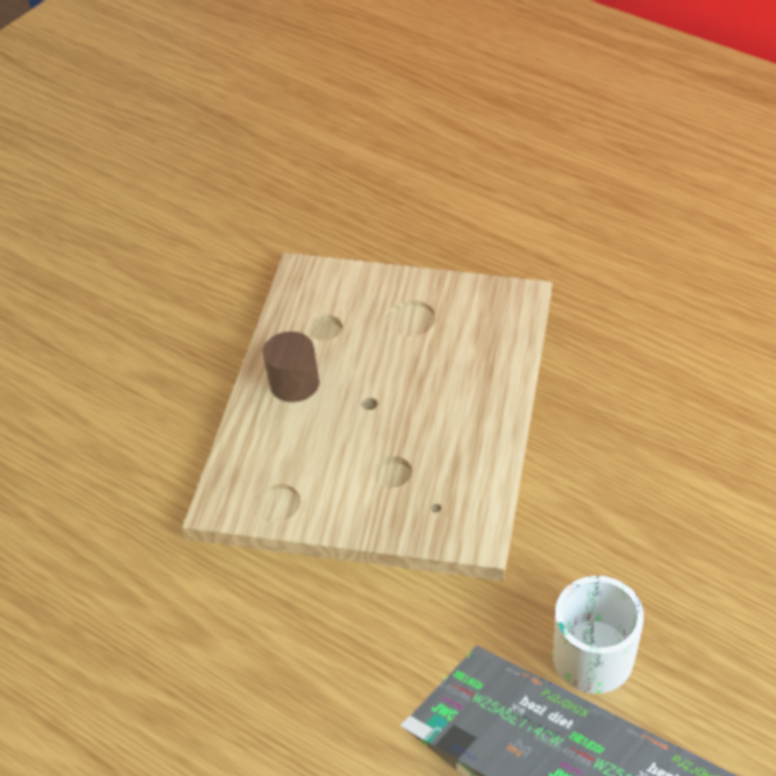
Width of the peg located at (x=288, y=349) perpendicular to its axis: 3 cm
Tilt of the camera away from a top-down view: 41 degrees
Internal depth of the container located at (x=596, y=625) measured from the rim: 4 cm
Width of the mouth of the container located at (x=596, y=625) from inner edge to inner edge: 4 cm
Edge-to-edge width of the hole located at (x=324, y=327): 2 cm
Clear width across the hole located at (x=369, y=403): 1 cm
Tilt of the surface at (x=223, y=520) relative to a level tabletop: 0 degrees
